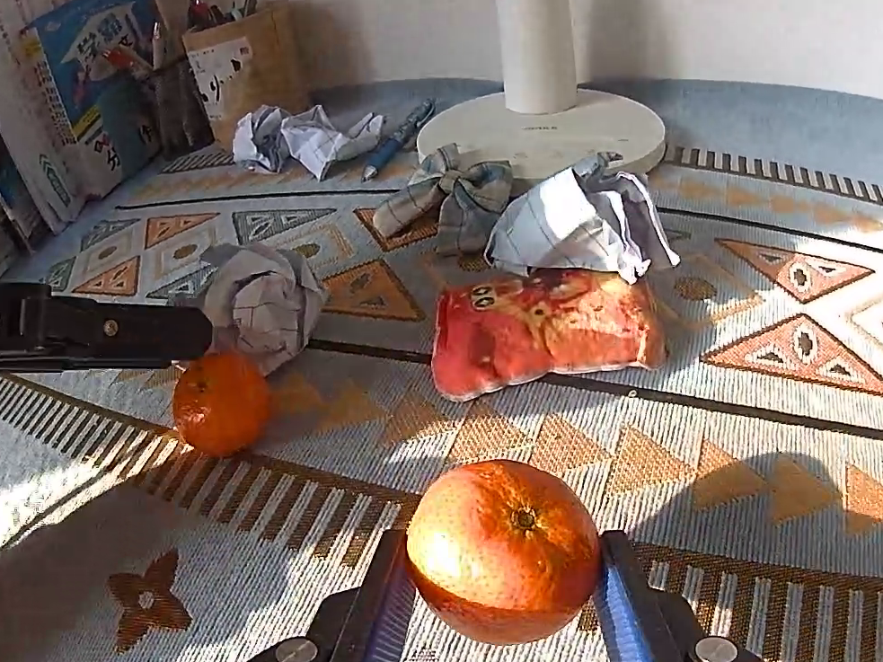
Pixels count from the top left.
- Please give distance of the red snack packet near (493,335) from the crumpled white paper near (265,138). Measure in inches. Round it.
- 11 in
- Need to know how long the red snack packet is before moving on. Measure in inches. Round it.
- 3 in
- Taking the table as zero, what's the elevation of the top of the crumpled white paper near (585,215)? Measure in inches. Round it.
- 2 in
